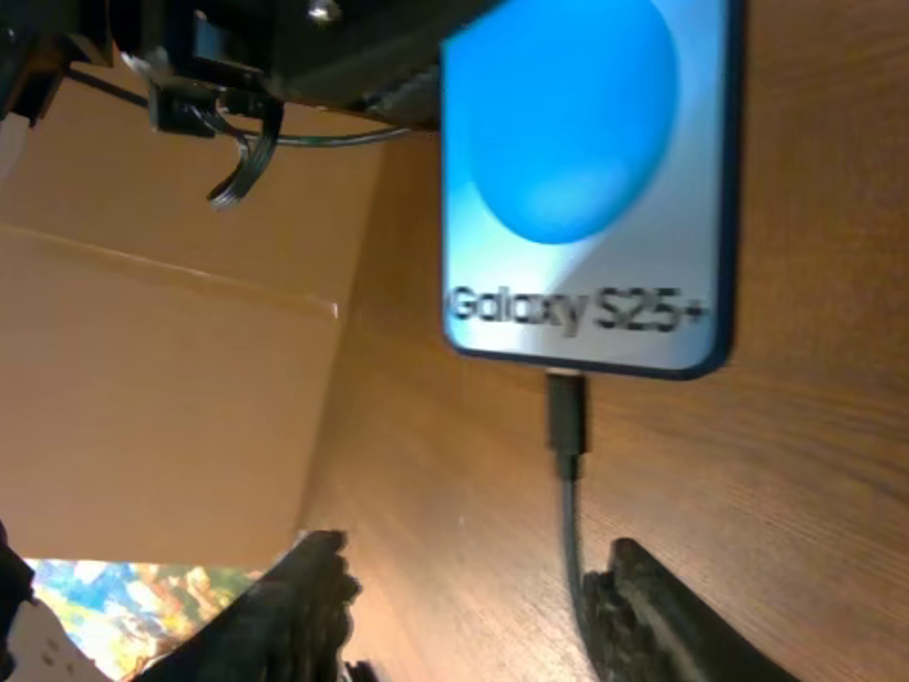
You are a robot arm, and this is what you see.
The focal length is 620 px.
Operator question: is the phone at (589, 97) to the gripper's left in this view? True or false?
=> False.
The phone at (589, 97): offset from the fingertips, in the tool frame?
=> Right: 23 millimetres, up: 64 millimetres, forward: 67 millimetres.
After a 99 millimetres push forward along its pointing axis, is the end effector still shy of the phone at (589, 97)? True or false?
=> False.
